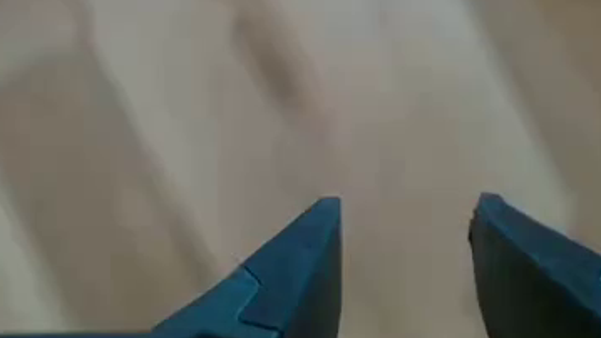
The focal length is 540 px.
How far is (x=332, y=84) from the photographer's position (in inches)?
5.38

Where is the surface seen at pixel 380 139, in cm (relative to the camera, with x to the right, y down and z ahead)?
(2.0, -0.7, 13.5)

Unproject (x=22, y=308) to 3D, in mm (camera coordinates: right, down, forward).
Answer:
(-72, 36, 155)

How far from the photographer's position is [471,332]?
0.13 m

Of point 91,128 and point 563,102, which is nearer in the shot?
point 563,102

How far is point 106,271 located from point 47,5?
7.2 centimetres

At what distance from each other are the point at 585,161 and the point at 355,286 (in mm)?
65

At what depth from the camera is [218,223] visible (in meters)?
0.14

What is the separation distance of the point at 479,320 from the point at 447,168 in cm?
3.8

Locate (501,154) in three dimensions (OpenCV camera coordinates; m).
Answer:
(0.050, -0.003, 0.130)

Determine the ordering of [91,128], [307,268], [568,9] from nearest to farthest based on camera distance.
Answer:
[307,268] → [568,9] → [91,128]

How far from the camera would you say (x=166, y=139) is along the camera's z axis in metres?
0.14

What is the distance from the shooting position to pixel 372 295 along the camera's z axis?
0.452ft

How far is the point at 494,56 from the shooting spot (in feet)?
0.42

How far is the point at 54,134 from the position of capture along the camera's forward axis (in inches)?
5.94

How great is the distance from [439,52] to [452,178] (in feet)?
0.10

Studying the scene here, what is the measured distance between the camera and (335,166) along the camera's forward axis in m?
0.14

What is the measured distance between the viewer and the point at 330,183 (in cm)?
13.8

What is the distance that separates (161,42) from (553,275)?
11.2 centimetres

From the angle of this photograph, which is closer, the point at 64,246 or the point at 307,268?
the point at 307,268

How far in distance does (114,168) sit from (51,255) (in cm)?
2.9

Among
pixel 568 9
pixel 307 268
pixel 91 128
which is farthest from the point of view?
pixel 91 128
